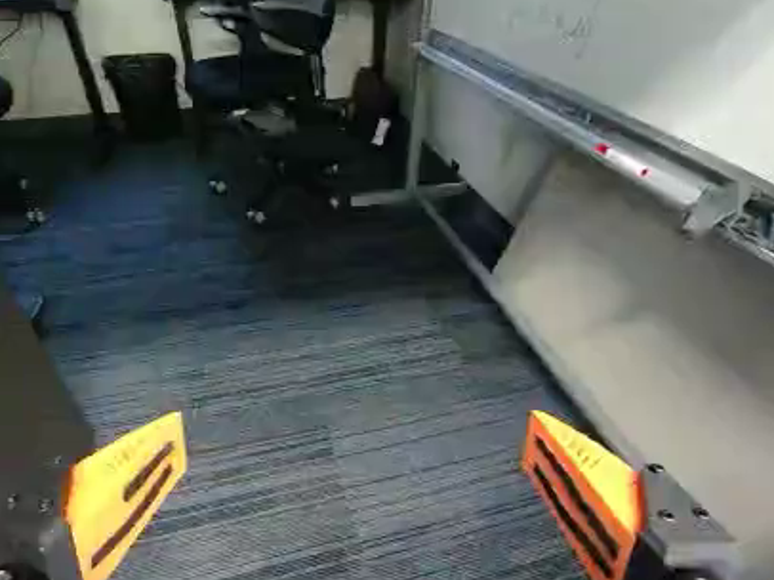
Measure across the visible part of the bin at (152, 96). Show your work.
True span ~ 31.8 cm
Opposite edges: (117, 99), (176, 95)
Span in the image = sqrt((176 - 117)**2 + (99 - 95)**2) = 59 px
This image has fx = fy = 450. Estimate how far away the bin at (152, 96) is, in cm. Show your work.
Depth = focal length * true span / span in the image = 450 * 31.8 / 59 = 242.5 cm
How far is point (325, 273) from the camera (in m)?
1.716
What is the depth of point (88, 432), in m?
1.097
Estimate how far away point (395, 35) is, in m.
2.624
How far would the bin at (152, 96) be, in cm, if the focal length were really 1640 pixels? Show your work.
Depth = focal length * true span / span in the image = 1640 * 31.8 / 59 = 883.9 cm
